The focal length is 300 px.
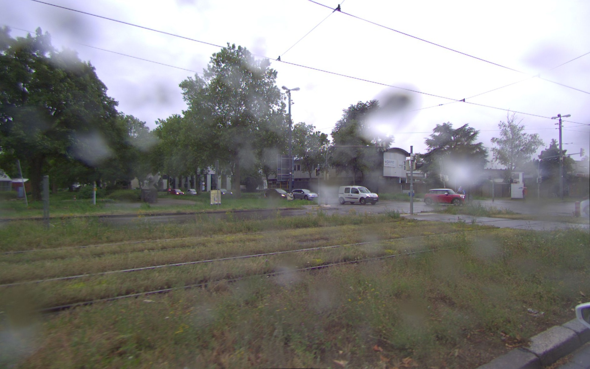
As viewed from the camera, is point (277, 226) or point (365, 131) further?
point (365, 131)

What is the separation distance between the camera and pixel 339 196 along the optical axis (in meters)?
31.0

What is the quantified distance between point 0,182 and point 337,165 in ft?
258

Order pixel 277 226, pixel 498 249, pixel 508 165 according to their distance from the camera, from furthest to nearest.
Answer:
pixel 508 165 > pixel 277 226 > pixel 498 249

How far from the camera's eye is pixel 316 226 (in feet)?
34.7

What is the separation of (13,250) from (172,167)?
1618 inches

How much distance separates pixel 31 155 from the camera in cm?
2409

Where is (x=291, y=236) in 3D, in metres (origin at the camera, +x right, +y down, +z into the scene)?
(-0.16, 1.38, 8.73)

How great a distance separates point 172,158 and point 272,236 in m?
40.3

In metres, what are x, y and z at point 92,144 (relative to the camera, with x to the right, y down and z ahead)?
(-16.04, -3.19, 23.65)

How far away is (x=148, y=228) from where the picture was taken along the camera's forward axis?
9280mm

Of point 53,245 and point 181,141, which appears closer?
point 53,245

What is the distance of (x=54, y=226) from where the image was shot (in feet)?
29.5

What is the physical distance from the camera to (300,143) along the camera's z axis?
58110 mm

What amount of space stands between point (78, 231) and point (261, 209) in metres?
11.1

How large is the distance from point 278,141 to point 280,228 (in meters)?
28.5

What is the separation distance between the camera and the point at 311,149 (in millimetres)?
57239

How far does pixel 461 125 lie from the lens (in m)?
75.9

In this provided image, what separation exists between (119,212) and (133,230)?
6807 mm

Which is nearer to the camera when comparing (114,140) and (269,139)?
(114,140)

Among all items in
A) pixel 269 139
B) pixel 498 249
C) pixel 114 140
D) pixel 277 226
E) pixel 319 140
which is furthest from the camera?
pixel 319 140

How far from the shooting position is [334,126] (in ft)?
205

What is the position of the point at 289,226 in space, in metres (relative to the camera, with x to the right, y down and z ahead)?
(-0.30, 1.40, 11.05)
